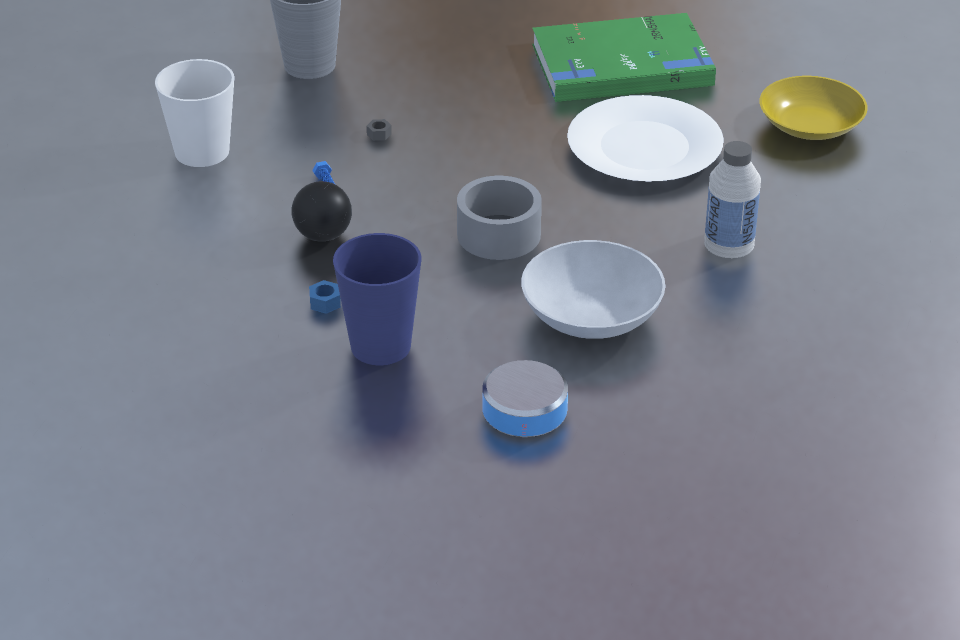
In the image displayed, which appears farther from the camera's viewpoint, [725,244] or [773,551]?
[725,244]

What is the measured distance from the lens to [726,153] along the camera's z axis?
217.2cm

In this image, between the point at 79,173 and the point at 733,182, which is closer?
the point at 733,182

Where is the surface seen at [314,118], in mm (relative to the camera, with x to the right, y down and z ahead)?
(-200, -243, 2454)

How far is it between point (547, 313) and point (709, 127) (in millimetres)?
404

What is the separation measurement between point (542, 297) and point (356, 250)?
0.213 m

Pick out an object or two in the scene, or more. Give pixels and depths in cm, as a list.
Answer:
- bottle (733, 203): 218.8 cm
- bowl (593, 288): 218.3 cm

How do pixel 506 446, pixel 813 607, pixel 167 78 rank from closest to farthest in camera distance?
pixel 813 607, pixel 506 446, pixel 167 78

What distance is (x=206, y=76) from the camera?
237.9 centimetres

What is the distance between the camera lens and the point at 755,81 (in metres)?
2.519

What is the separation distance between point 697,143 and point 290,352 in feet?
1.933

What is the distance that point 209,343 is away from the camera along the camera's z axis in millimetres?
2118

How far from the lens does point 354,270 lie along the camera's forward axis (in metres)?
2.087

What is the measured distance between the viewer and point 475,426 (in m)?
2.016

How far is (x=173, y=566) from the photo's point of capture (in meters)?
1.865

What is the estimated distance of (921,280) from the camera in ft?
7.224

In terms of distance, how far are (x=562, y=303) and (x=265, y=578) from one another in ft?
1.610

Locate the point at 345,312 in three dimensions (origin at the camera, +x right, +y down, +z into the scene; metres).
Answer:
(-0.137, -0.008, 2.063)
